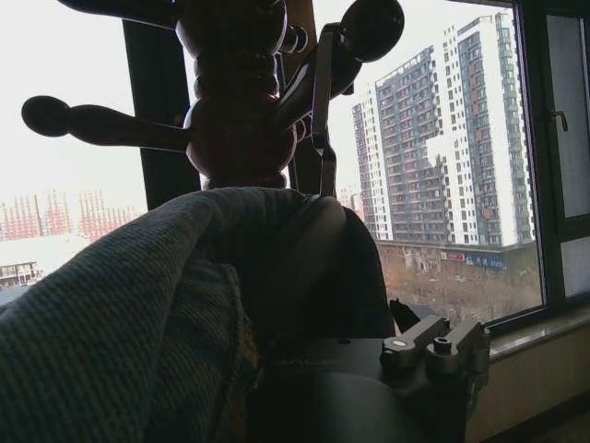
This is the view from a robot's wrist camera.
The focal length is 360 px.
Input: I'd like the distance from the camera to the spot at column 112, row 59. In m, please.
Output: Approx. 1.218 metres.
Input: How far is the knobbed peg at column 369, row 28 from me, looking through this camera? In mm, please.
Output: Approx. 171 millimetres.
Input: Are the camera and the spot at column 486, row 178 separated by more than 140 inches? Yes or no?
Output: No.
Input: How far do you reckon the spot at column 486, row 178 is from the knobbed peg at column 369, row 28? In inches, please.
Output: Approx. 71.4 inches.
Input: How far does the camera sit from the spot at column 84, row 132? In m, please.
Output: Approx. 0.268 metres.
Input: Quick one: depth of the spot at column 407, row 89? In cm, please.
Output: Approx. 159.4 centimetres.
